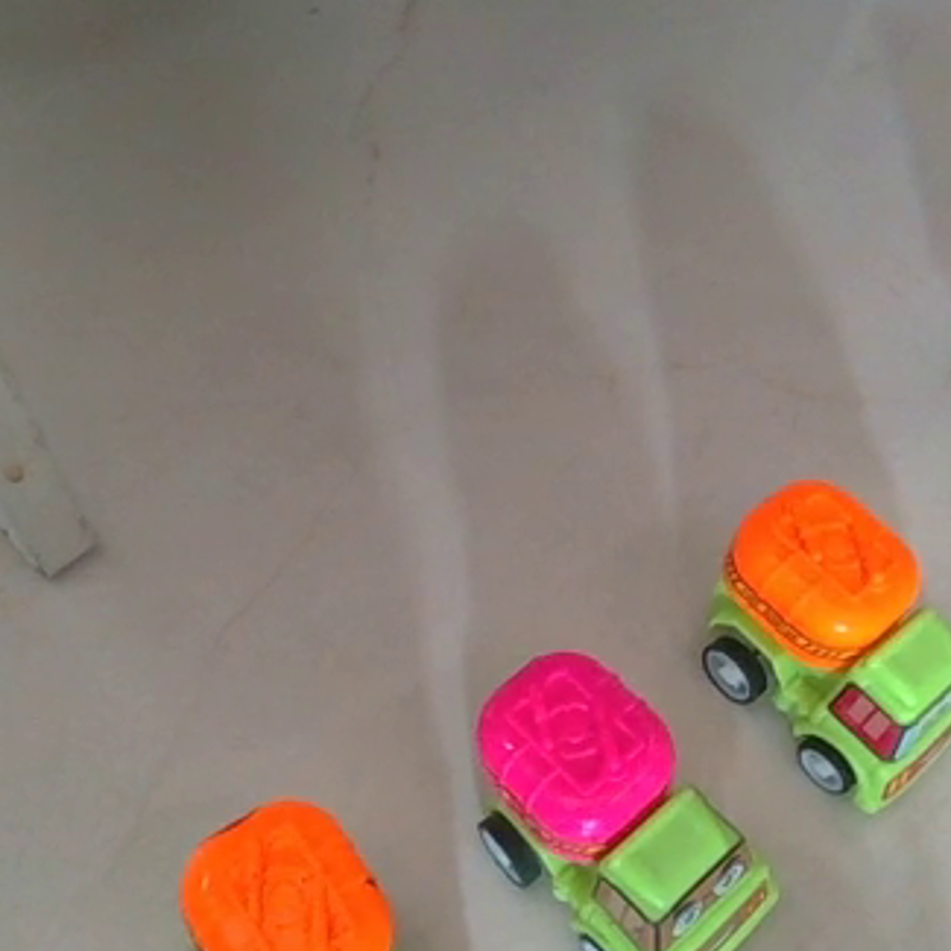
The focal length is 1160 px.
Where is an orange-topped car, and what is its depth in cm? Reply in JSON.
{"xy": [820, 627], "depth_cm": 18.6}
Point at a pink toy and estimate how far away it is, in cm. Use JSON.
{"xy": [572, 750], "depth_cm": 17.3}
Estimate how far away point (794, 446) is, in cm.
24.6
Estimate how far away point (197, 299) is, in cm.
26.4
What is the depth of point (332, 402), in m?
0.249
